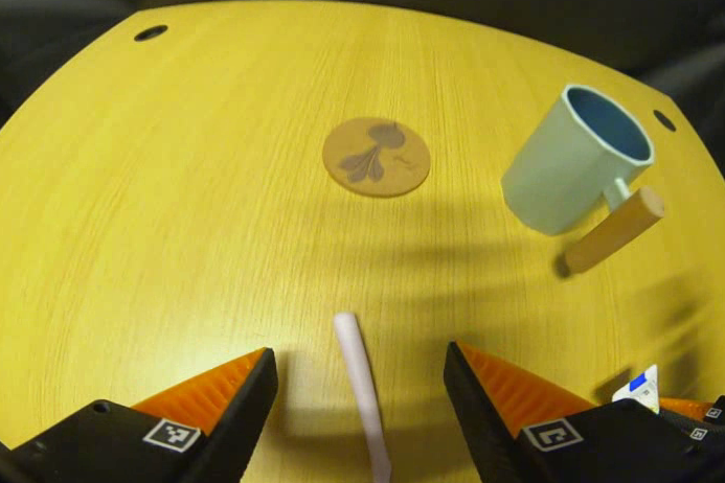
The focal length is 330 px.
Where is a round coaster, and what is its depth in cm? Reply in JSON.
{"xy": [375, 154], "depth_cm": 26.8}
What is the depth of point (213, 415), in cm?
8.5
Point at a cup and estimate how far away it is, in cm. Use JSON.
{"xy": [588, 151], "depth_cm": 15.8}
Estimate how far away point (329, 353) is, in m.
0.177
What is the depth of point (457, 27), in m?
0.434
